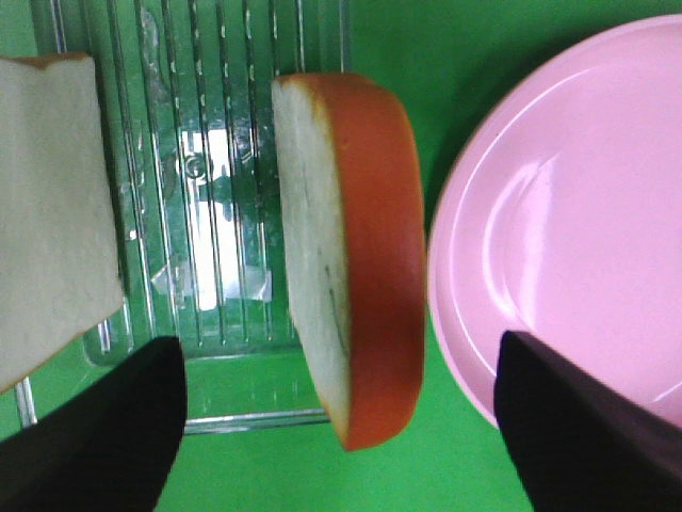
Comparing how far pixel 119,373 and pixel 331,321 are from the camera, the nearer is pixel 119,373.
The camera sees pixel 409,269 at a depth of 12 cm.
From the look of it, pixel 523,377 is 11 cm from the camera.
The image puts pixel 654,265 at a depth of 26 cm.
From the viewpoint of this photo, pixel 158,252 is 25 cm away.
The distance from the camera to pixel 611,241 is 26 cm.
